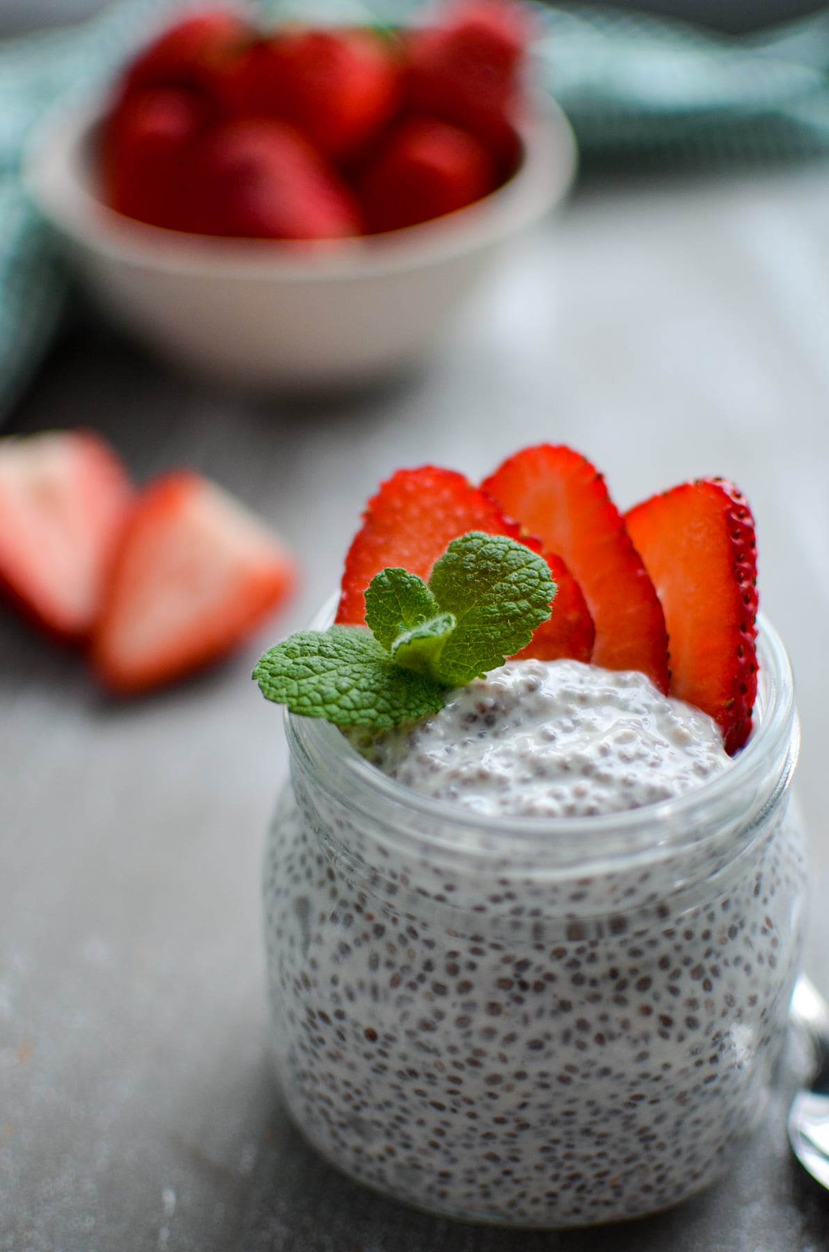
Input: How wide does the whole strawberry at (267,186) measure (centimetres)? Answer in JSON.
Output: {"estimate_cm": 2.8}
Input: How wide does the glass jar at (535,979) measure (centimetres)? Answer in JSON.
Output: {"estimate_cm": 7.1}
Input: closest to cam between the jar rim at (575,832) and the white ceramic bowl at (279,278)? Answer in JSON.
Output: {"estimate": "jar rim"}
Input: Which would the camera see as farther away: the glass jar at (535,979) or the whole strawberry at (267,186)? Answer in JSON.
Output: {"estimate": "whole strawberry"}
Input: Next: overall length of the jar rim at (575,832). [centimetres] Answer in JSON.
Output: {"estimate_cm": 5.9}
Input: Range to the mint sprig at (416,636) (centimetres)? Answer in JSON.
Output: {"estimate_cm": 24.8}
